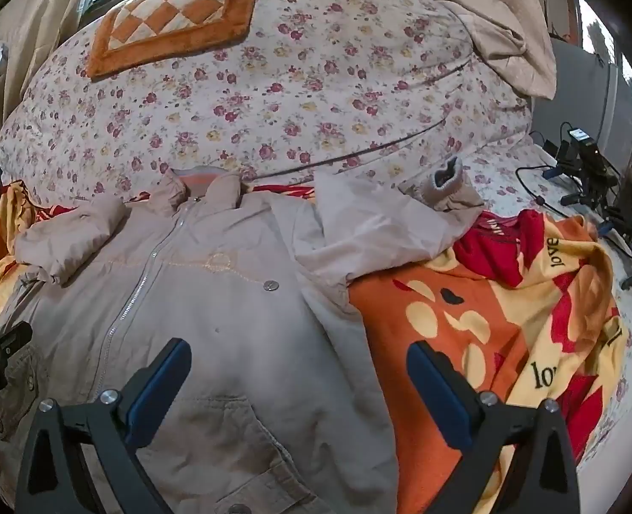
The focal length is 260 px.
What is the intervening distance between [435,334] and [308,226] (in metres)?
0.180

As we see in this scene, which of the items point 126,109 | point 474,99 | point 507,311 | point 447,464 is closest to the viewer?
point 447,464

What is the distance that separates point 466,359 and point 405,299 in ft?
0.274

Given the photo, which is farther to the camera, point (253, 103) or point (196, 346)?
point (253, 103)

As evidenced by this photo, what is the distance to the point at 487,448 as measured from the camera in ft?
0.143

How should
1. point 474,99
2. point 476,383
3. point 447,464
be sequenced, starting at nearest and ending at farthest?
1. point 447,464
2. point 476,383
3. point 474,99

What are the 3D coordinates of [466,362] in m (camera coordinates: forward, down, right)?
(0.186, 0.089, 0.133)

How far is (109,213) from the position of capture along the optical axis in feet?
0.985

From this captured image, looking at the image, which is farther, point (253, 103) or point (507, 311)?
point (253, 103)

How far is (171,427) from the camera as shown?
0.419 ft

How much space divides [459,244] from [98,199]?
1.730 ft

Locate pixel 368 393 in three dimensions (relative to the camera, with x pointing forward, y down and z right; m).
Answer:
(0.154, 0.090, 0.036)

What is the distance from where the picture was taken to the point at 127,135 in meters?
0.381

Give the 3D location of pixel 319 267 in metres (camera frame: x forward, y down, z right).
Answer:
(0.221, 0.009, 0.003)

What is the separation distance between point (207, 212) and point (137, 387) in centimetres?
31.7

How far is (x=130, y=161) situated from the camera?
0.391 m

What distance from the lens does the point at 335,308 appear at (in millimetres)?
209

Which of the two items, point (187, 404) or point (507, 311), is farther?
point (507, 311)

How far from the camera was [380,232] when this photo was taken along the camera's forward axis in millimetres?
223

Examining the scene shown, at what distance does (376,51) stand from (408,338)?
522mm

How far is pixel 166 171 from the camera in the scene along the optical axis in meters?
0.394

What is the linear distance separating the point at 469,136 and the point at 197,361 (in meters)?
0.602

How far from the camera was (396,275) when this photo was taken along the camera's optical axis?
0.267 meters
